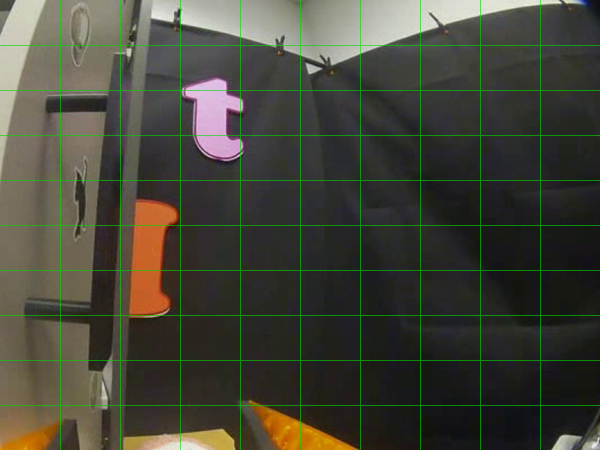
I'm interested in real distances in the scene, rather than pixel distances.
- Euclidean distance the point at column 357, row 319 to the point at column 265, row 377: 348 mm
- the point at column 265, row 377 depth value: 996 mm
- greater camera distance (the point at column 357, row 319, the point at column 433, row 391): the point at column 357, row 319
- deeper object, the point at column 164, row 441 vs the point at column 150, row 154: the point at column 150, row 154
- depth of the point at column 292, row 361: 1055 mm
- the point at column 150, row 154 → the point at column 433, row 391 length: 1089 mm
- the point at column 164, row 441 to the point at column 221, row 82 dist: 1091 mm
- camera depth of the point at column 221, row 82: 1030 mm
